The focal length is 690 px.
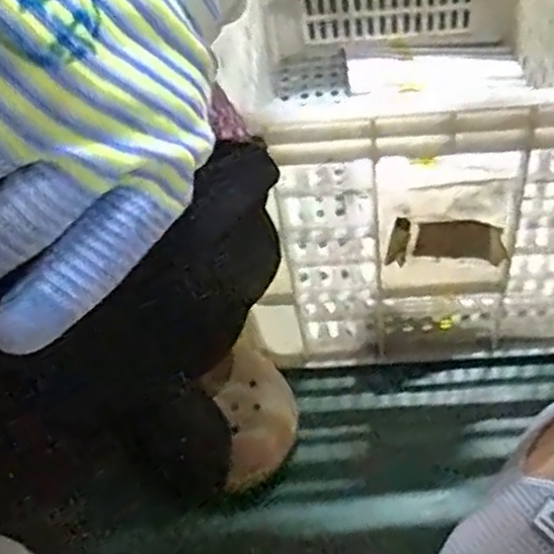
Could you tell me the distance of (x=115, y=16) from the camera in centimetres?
18.7

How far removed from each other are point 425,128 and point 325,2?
52.7 cm

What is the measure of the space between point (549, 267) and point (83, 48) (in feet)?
1.458

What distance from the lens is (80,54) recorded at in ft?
0.592

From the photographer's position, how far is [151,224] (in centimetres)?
19.8

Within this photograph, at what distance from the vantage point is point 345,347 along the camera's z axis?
616mm

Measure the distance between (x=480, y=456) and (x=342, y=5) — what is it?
58.4 cm

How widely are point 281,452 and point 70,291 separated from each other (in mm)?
378

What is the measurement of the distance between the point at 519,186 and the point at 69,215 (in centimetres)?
34.2

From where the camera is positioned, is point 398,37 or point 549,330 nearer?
point 549,330

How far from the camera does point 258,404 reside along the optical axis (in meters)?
0.558

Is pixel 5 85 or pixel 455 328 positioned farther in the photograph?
pixel 455 328

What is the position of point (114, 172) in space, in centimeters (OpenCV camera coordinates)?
(-4.4, -2.9, 19.1)

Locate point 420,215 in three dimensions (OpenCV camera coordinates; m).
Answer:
(0.102, -0.044, 0.479)

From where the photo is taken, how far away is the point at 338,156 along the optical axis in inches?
17.59

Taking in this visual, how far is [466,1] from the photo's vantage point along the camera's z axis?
2.711 feet

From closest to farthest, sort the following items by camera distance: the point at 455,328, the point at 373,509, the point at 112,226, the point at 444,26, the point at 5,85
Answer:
the point at 5,85 < the point at 112,226 < the point at 373,509 < the point at 455,328 < the point at 444,26

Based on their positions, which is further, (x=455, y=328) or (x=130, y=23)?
(x=455, y=328)

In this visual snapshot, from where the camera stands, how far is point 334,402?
0.608m

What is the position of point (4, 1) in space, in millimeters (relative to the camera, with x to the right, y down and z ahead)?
(-67, -68, 170)

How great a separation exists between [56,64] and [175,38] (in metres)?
0.041

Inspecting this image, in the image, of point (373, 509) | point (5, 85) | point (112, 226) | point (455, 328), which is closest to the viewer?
point (5, 85)

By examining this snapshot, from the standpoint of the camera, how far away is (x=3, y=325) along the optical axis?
19.1cm
